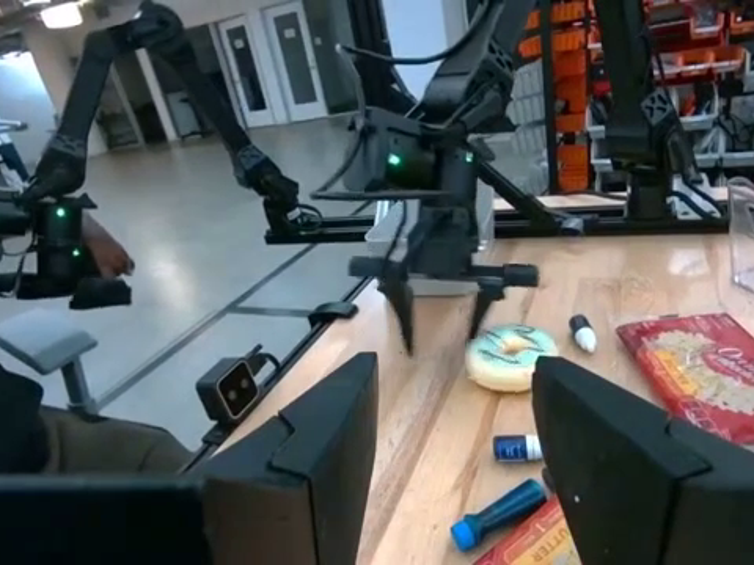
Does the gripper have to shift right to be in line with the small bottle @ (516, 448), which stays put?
Yes.
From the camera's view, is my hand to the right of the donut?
No.
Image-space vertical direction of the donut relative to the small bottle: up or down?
up
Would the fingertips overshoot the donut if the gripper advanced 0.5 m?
Yes.
